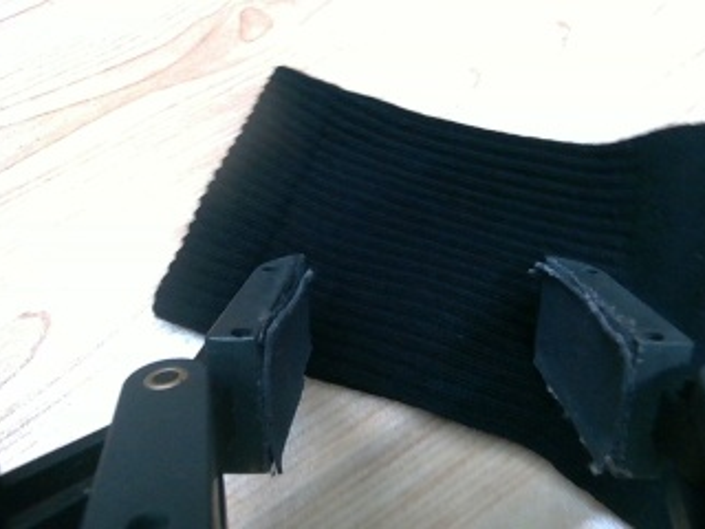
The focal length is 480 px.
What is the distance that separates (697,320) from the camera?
89 millimetres

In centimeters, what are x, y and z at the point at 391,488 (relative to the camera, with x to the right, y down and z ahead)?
(0.8, 4.6, 9.9)

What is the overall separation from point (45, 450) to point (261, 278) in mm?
68

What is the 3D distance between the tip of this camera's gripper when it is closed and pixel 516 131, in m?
0.06

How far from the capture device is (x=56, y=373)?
11.6cm

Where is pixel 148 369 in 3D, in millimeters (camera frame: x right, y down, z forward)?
(-28, 15, 68)

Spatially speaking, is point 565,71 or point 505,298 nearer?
point 505,298

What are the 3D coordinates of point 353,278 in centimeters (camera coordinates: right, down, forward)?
(0.0, 0.3, 10.6)

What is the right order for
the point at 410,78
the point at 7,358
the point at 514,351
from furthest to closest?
the point at 410,78, the point at 7,358, the point at 514,351

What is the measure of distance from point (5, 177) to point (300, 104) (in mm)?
86

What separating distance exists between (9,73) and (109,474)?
0.16 m

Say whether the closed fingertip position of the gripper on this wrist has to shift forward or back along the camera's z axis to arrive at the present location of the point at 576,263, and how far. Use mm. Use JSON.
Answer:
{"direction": "back", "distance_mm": 23}

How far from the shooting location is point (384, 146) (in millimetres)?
128

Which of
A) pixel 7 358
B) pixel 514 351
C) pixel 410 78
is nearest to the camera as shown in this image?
pixel 514 351

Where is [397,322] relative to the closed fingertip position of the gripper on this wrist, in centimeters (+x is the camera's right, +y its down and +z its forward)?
(-0.5, 0.6, -0.3)

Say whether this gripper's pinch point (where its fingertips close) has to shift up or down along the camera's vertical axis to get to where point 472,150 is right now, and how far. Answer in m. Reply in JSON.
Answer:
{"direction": "up", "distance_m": 0.038}

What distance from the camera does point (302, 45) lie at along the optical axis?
0.489 feet

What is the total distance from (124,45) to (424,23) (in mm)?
96

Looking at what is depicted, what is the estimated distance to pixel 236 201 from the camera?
0.13m

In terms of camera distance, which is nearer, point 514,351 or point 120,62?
point 514,351

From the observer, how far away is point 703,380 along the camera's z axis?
0.195ft

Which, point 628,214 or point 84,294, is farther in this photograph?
point 84,294

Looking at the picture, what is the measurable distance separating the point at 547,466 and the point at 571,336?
35mm

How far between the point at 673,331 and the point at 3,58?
0.20 meters

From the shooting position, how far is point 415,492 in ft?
0.32

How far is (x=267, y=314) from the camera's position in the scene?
0.07m

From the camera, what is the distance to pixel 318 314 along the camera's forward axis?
3.88 inches
